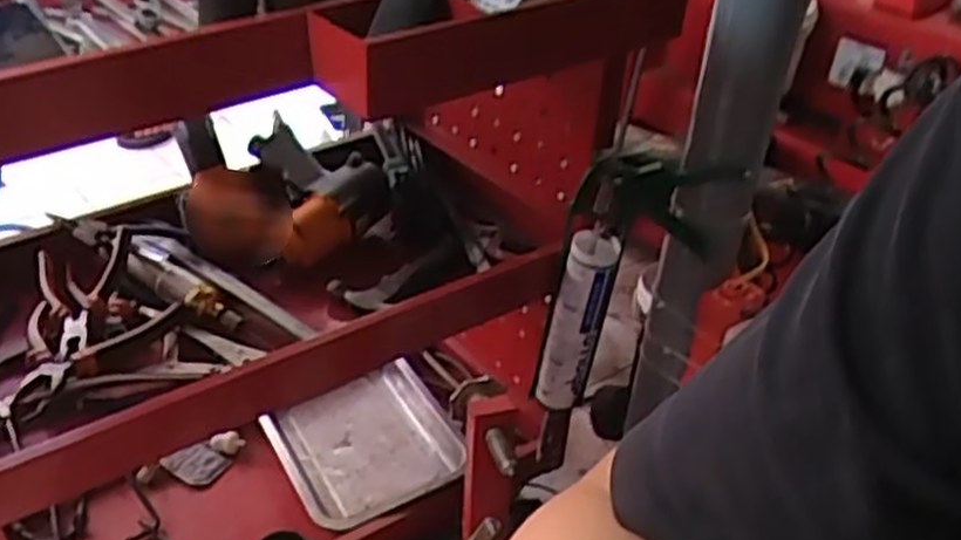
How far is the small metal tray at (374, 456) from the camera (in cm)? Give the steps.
Opposite edges: (290, 482), (443, 409)
Actual size ≈ 21.9 cm
Apparent size = √((443 - 290)² + (482 - 409)²) = 170 px
Focal length ≈ 900 px
Distance = focal length · actual size / apparent size = 900 · 21.9 / 170 = 115.9 cm
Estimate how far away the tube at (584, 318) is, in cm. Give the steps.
Opposite edges: (599, 229), (549, 410)
Actual size ≈ 20.5 cm
Apparent size = √((599 - 549)² + (410 - 229)²) = 188 px
Distance = focal length · actual size / apparent size = 900 · 20.5 / 188 = 98.1 cm
